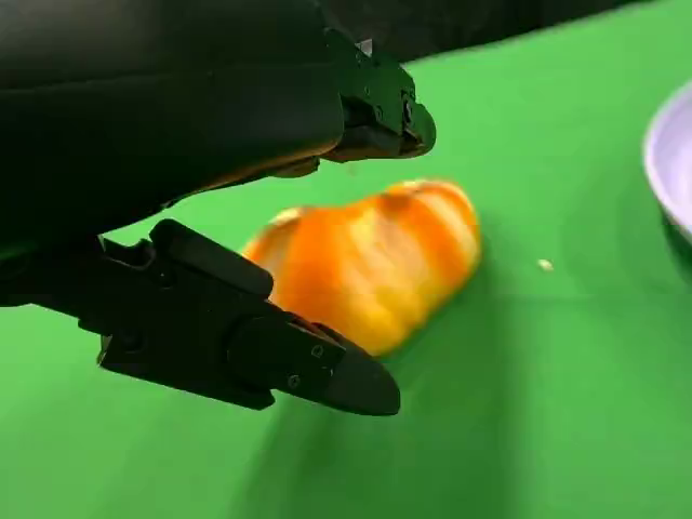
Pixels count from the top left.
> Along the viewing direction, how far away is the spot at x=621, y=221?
Maybe 172 mm.
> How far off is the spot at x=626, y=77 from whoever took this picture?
266 mm from the camera.
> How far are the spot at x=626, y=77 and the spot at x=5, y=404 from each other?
It comes to 433 mm.
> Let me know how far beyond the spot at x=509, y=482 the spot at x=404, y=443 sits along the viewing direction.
The spot at x=404, y=443 is 21 mm farther back.
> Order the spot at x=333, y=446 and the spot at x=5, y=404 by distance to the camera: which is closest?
Looks like the spot at x=333, y=446.
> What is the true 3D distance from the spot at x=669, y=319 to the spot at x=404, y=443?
Best guess: 92 mm.
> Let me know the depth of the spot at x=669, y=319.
Maybe 132 mm.
